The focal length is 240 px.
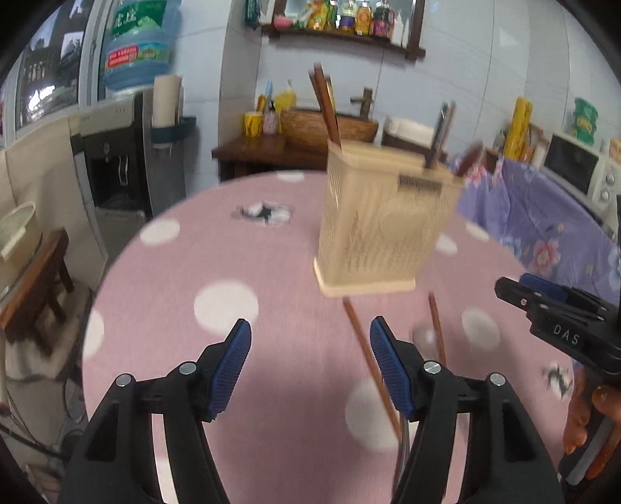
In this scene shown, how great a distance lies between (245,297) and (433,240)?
0.22 m

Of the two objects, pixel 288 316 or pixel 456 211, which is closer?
pixel 288 316

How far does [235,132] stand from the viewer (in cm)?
87.7

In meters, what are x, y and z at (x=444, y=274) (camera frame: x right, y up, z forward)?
(0.208, -0.022, 0.330)

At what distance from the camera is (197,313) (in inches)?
8.85

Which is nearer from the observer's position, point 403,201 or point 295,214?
point 403,201

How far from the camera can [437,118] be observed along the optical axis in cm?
93.8

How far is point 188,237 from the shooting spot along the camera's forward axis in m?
0.32

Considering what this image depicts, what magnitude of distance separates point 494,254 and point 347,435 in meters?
0.48

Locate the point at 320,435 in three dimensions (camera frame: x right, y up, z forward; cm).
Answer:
(0.7, -13.7, 14.9)

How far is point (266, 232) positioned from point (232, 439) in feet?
0.92

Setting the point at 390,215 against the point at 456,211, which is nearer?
the point at 390,215

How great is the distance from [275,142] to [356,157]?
72.8 cm

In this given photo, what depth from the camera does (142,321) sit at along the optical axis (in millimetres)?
201

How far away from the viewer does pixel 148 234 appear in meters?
0.31

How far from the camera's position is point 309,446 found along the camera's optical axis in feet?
0.46

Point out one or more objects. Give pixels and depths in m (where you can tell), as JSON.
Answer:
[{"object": "water dispenser", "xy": [124, 155]}, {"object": "pink dotted tablecloth", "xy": [233, 248], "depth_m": 0.313}, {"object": "beige perforated utensil holder", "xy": [382, 217], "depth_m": 0.210}, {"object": "wooden stool", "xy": [43, 283]}, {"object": "basket", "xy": [311, 124], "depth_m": 0.691}]

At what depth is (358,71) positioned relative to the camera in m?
0.85
